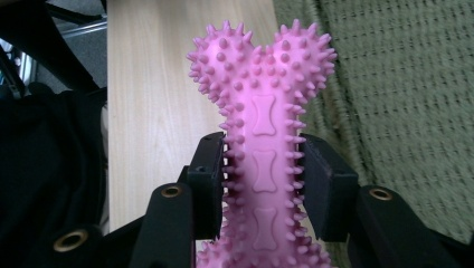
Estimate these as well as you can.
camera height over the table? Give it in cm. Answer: 26.5 cm
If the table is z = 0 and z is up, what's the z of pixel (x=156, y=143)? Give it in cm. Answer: 0.0 cm
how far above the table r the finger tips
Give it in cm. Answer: 15.5 cm
